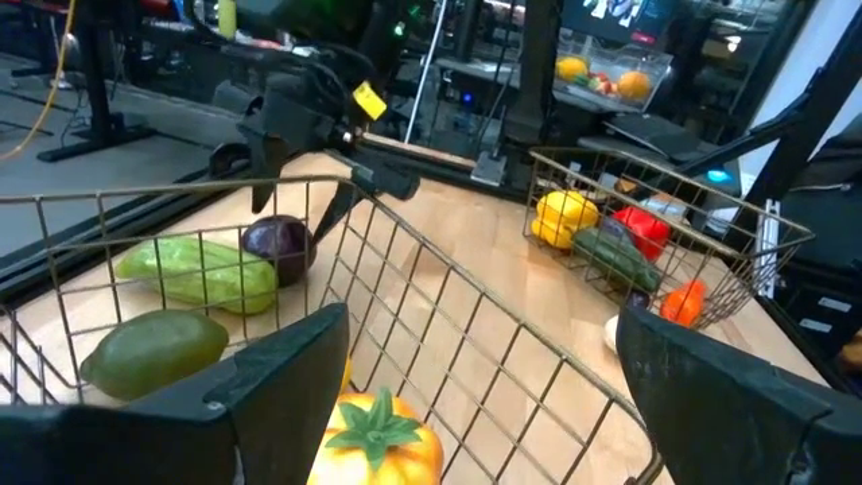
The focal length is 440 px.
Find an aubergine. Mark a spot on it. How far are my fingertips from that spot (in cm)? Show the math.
Where the fingertips would meet: at (475, 322), depth ≈ 11.0 cm
Aubergine: at (276, 237), depth ≈ 39.5 cm
Ahead = object depth - fingertip depth = 39.5 - 11.0 = 28.5 cm
Right of the fingertips ≈ -15.4 cm
Down from the fingertips ≈ -2.7 cm
Straight-line distance = sqrt(ahead^2 + right^2 + down^2) = sqrt(28.5^2 + (-15.4)^2 + (-2.7)^2) = 32.5 cm
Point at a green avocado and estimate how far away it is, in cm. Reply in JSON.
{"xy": [169, 342], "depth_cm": 26.7}
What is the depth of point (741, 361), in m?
0.08
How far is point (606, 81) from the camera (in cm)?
100.7
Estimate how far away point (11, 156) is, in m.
2.16
